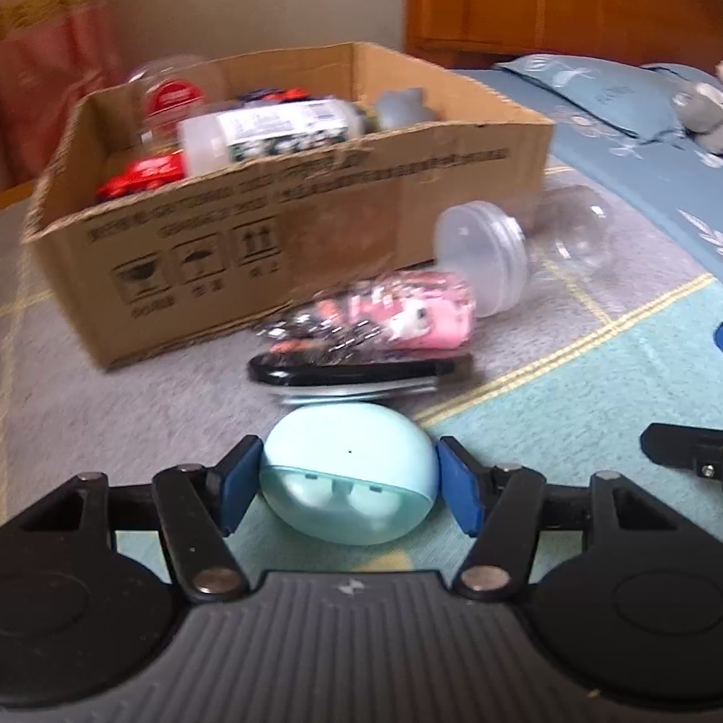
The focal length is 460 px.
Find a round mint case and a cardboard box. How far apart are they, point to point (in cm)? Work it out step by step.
Round mint case: at (348, 481), depth ≈ 12.7 cm
Cardboard box: at (295, 221), depth ≈ 18.1 cm
Gap across the image ≈ 9.1 cm
Depth gap = 18.1 - 12.7 = 5.4 cm
Total distance = sqrt(gap across the image^2 + depth gap^2) = sqrt(9.1^2 + 5.4^2) = 10.6 cm
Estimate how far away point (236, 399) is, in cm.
18.1
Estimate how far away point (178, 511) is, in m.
0.08
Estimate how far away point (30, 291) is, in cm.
22.5
